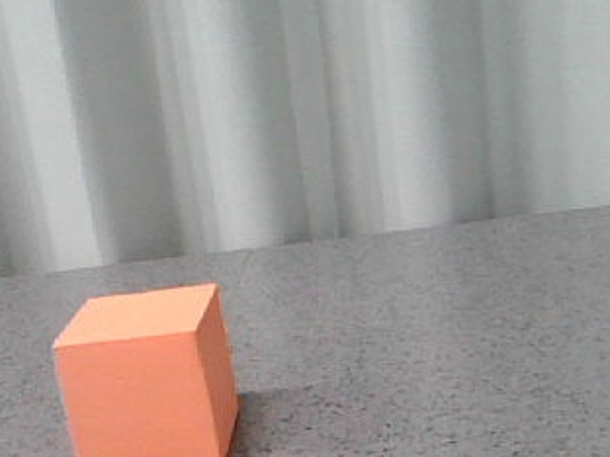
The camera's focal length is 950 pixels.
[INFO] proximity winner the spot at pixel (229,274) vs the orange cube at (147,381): the orange cube at (147,381)
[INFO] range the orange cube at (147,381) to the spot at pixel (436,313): 21cm
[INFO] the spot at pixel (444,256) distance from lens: 65cm
